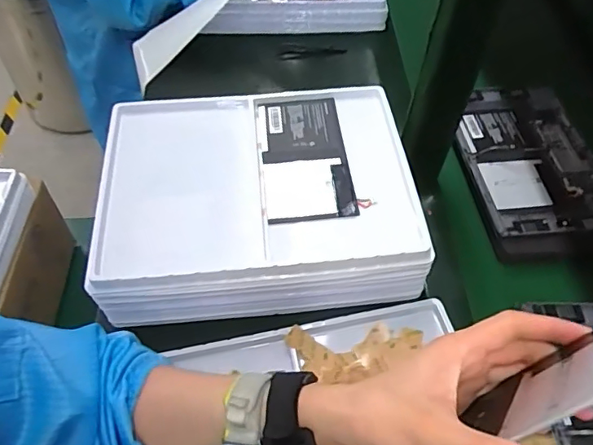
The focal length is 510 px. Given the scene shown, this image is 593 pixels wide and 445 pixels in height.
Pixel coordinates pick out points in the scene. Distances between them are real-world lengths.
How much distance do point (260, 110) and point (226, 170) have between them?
3.68 inches

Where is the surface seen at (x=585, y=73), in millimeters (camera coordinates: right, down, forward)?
(579, -298, 1019)

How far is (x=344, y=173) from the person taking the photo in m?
0.543

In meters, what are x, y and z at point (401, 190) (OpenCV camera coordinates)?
(0.109, -0.034, 0.529)

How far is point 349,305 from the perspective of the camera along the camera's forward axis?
535 millimetres

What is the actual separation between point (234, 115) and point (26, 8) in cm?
121.1

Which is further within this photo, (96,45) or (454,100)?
(96,45)

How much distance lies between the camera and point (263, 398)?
33.8 cm

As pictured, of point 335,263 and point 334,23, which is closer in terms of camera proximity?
point 335,263

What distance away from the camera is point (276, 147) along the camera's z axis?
566 mm

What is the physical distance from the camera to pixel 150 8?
31.23 inches

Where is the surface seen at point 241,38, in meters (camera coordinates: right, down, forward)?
(-0.091, -0.305, 0.843)

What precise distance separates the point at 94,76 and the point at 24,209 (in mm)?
451

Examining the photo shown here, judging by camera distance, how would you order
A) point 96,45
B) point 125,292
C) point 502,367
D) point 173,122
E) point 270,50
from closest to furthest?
point 502,367 → point 125,292 → point 173,122 → point 270,50 → point 96,45

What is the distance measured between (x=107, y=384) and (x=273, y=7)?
64.6 cm

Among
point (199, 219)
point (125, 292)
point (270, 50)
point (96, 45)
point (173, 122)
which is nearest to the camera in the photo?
point (125, 292)

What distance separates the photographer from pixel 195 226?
0.528 metres

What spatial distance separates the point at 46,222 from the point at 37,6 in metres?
1.023

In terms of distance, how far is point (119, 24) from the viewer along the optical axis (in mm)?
829

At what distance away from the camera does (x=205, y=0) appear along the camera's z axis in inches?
29.42

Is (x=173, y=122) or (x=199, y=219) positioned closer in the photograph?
(x=199, y=219)

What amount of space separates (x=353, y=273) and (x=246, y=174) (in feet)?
0.538

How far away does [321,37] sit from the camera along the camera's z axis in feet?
2.698
